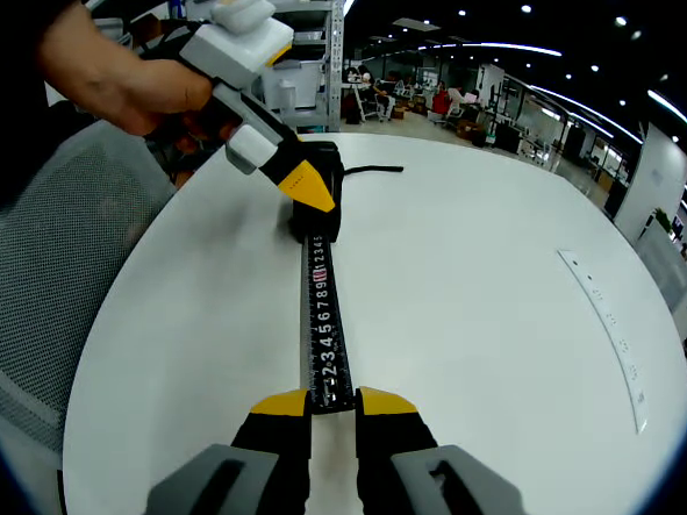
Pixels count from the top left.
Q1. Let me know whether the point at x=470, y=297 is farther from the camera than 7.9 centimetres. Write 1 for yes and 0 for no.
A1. 1

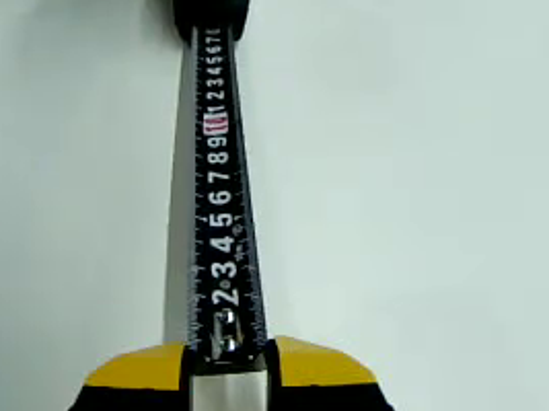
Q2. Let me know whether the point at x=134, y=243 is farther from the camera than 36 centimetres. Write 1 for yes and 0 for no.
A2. 0

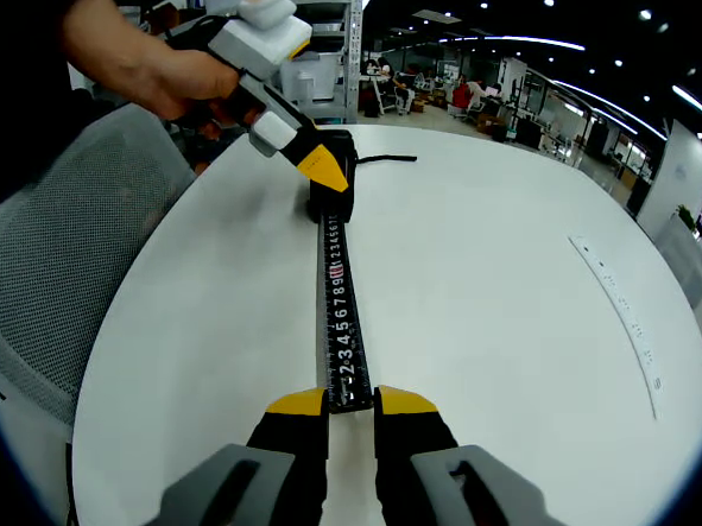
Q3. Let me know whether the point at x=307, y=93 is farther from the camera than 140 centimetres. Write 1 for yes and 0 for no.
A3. 0

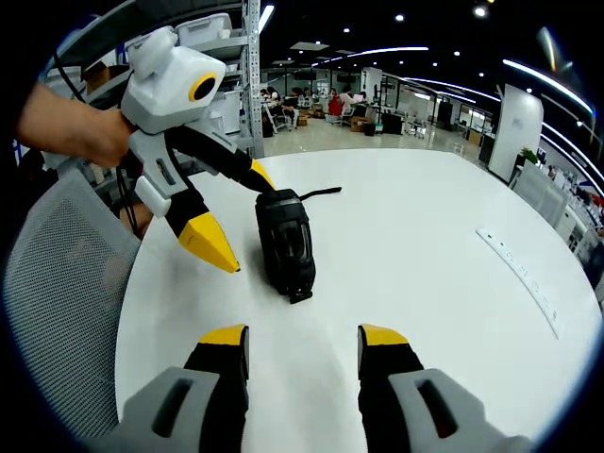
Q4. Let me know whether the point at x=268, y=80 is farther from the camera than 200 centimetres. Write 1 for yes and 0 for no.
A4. 1

